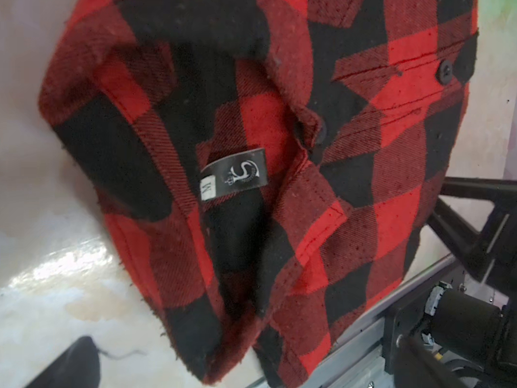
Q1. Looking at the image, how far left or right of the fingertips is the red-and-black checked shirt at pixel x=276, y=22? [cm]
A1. About 1.2 cm right, I think.

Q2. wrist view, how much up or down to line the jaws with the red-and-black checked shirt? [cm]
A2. The red-and-black checked shirt is 8.1 cm up.

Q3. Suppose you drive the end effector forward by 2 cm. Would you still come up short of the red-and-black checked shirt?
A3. yes

